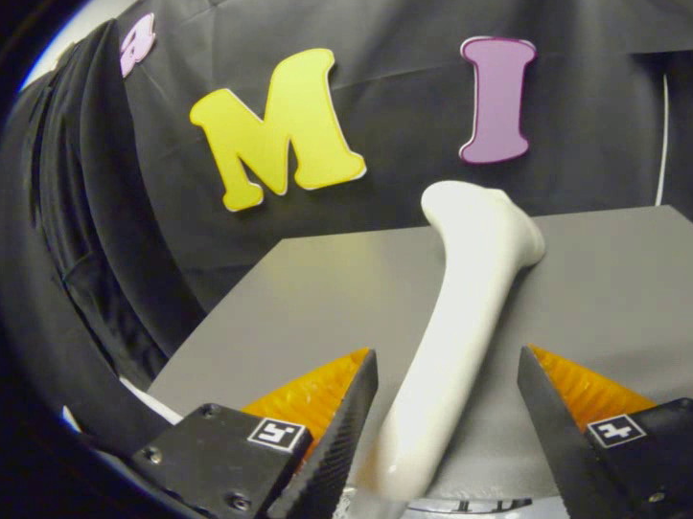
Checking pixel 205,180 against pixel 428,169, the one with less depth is pixel 428,169.
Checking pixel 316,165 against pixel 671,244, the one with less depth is pixel 671,244.
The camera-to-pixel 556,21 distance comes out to 27 centimetres.
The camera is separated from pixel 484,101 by 43 centimetres.
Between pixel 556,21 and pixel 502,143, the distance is 30 centimetres.
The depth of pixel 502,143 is 46 centimetres.
